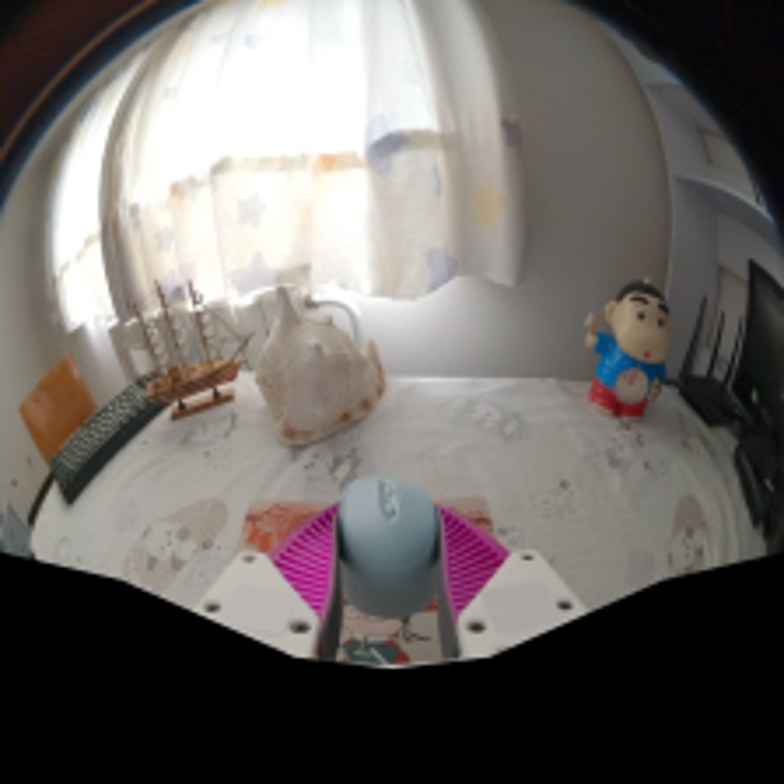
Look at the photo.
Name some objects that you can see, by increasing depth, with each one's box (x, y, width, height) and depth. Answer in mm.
- orange patterned mat: [242, 497, 252, 168]; 287 mm
- cartoon boy figurine: [584, 280, 88, 140]; 350 mm
- large seashell: [256, 287, 129, 157]; 358 mm
- wooden model ship: [133, 284, 119, 136]; 415 mm

